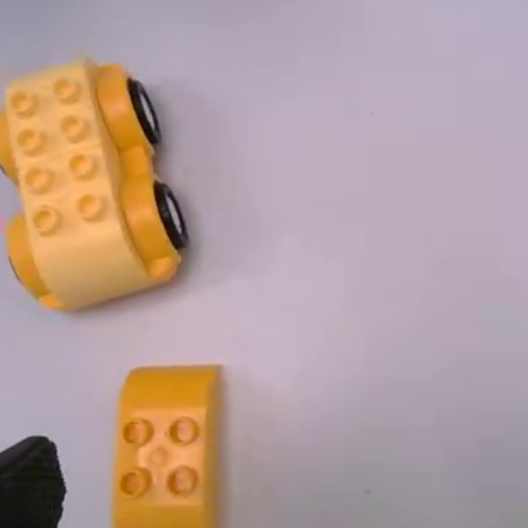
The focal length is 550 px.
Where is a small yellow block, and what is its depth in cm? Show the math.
Location: (165, 470)
Opposite edges: (116, 455), (216, 456)
Apparent size = √((216 − 116)² + (456 − 455)²) = 100 px
Physical size ≈ 3.3 cm
Depth = focal length × physical size ÷ apparent size = 550 × 3.3 ÷ 100 = 18.1 cm
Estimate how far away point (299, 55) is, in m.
0.25
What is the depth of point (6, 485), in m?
0.08
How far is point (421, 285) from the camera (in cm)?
21.8
